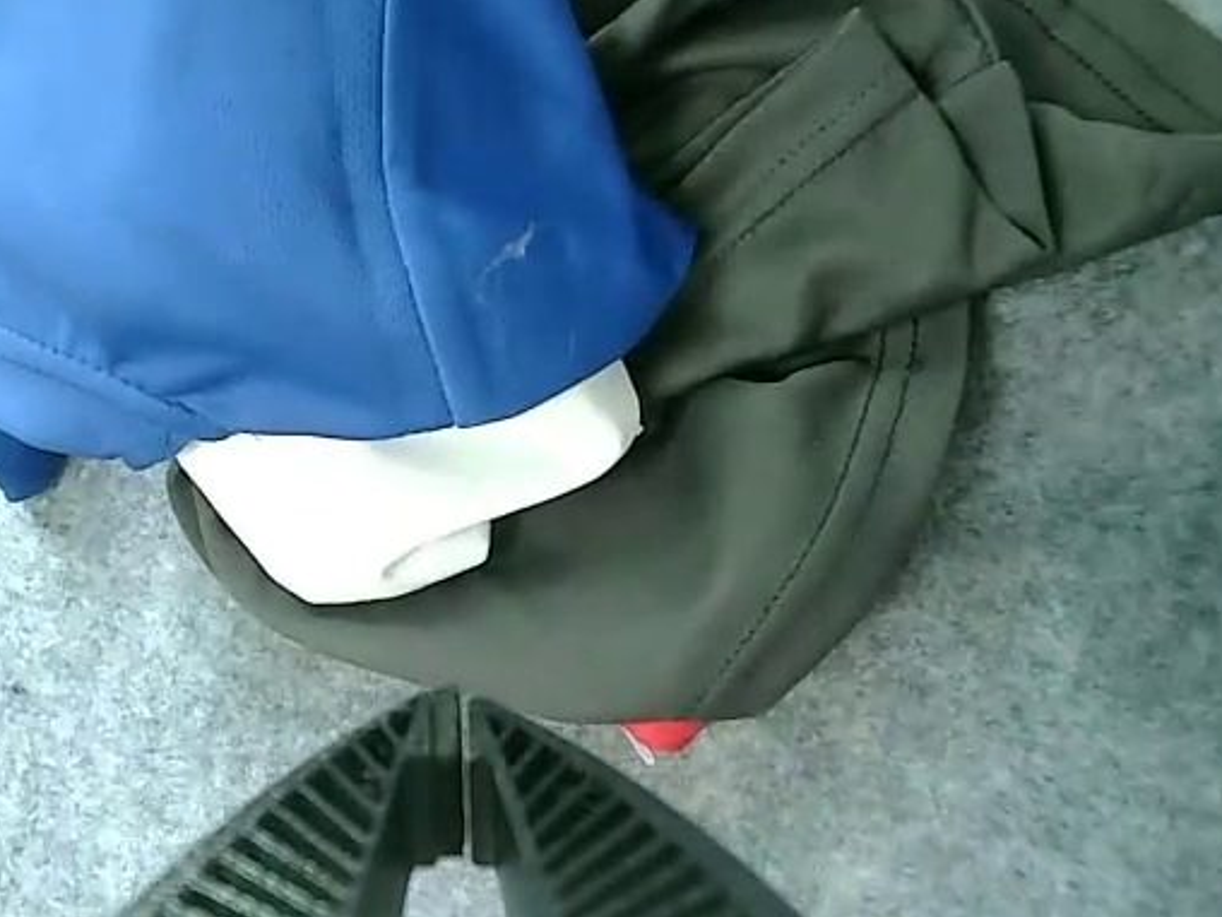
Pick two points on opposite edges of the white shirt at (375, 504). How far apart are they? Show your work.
Real span ≈ 8.3 cm
Opposite edges: (234, 532), (619, 458)
Span in pixels = √((619 − 234)² + (532 − 458)²) = 392 px
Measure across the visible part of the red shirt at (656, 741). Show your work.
Real span ≈ 1.4 cm
Opposite edges: (632, 743), (697, 739)
Span in pixels = √((697 − 632)² + (743 − 739)²) = 65 px
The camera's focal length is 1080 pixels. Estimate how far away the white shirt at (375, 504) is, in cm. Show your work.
Depth = focal length × real span / span in pixels = 1080 × 8.3 / 392 = 22.9 cm
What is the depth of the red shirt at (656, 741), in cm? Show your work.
Depth = focal length × real span / span in pixels = 1080 × 1.4 / 65 = 23.3 cm
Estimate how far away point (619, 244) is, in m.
0.196
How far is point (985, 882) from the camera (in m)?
0.223
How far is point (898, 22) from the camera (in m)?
0.198
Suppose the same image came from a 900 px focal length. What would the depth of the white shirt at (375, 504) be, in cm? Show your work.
Depth = focal length × real span / span in pixels = 900 × 8.3 / 392 = 19.1 cm
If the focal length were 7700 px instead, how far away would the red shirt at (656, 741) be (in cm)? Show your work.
Depth = focal length × real span / span in pixels = 7700 × 1.4 / 65 = 165.8 cm
